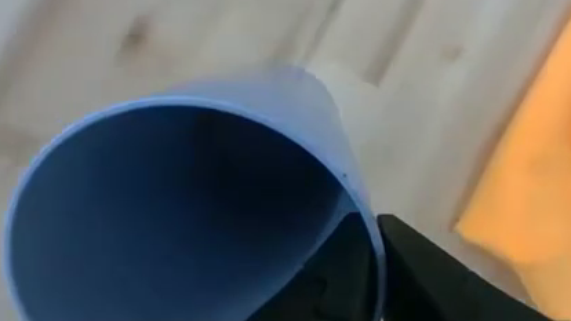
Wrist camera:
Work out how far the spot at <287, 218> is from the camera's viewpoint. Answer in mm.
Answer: That's 184mm.
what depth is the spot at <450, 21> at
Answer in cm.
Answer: Close to 26cm.
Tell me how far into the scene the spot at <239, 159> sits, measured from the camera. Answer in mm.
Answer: Estimated at 209mm.
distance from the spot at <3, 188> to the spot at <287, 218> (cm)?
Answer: Roughly 15cm in a straight line.
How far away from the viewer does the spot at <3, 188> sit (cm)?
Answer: It's about 23cm away.
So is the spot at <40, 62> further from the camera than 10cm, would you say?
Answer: Yes.
